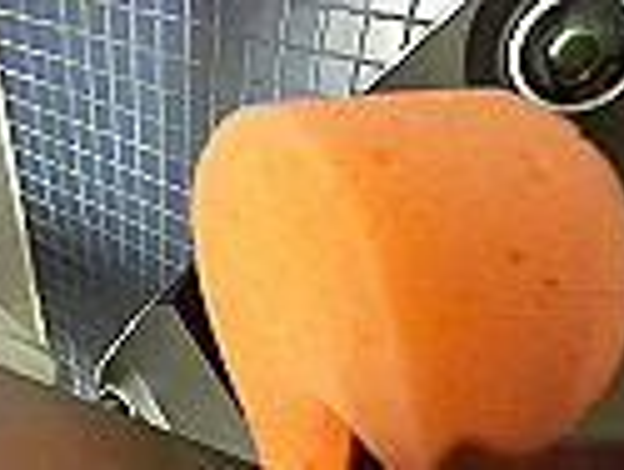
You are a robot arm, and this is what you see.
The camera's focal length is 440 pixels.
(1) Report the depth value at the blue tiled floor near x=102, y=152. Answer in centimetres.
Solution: 80.8 cm.
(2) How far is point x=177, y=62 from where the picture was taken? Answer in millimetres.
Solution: 649 mm.
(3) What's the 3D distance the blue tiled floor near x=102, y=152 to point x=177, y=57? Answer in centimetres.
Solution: 26.9 cm.
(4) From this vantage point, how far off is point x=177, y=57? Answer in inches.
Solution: 25.4 in.
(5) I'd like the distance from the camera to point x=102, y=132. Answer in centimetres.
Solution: 78.8 cm.
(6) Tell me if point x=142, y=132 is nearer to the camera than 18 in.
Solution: No.
